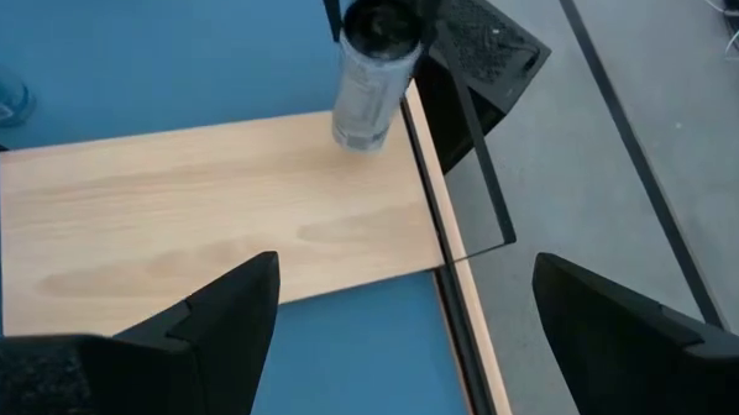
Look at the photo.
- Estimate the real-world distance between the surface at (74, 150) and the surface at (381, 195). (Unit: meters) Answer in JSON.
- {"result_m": 0.305}
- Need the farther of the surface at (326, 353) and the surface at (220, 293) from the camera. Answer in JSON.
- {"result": "surface at (326, 353)"}
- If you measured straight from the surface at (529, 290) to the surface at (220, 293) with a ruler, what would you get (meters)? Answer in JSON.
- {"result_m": 1.444}
